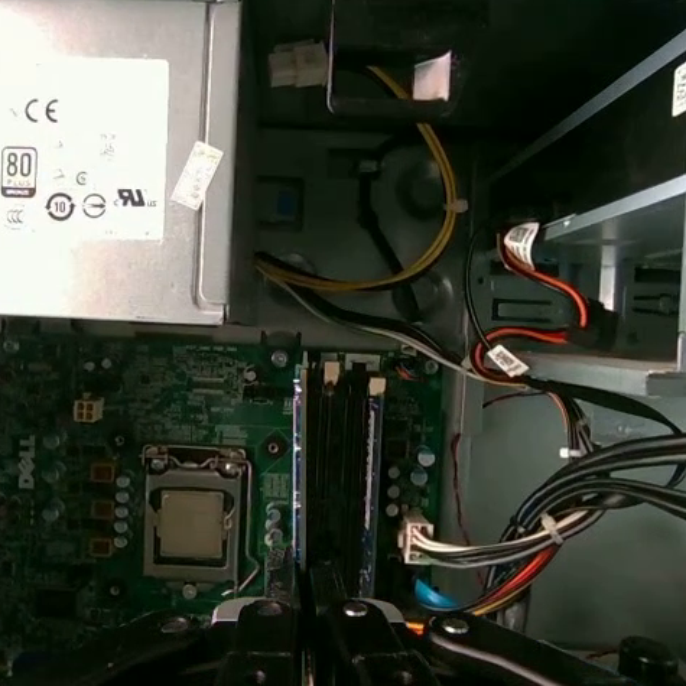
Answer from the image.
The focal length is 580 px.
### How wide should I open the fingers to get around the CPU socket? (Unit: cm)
Maybe 5 centimeters.

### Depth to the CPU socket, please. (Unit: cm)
About 28 centimeters.

